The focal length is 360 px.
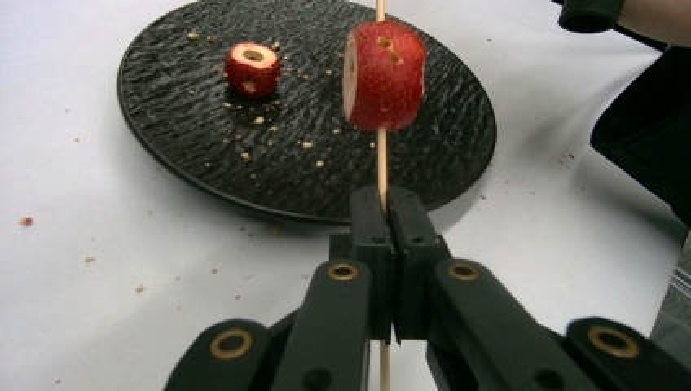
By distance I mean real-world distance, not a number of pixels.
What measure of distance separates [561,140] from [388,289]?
0.228 meters

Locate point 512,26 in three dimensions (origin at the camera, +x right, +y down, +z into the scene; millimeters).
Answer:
(171, -174, 361)

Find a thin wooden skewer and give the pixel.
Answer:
(382,162)

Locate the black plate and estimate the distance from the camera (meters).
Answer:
[180, 155], 0.148 meters

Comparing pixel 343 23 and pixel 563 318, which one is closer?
pixel 563 318

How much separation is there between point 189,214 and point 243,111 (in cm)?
6.5

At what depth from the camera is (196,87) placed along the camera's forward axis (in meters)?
0.190

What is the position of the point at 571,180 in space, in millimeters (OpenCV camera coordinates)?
(142, -10, 221)

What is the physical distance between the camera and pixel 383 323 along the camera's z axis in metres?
0.078

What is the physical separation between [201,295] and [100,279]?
3.8 centimetres

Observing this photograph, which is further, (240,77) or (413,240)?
(240,77)

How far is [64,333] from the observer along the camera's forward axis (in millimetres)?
119

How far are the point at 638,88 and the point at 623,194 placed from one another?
0.217ft

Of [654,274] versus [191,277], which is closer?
[191,277]

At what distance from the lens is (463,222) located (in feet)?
0.599

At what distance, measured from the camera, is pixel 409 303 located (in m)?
0.077

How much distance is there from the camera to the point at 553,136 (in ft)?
0.818

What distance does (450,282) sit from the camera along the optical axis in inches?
2.60

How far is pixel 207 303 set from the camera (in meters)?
0.134
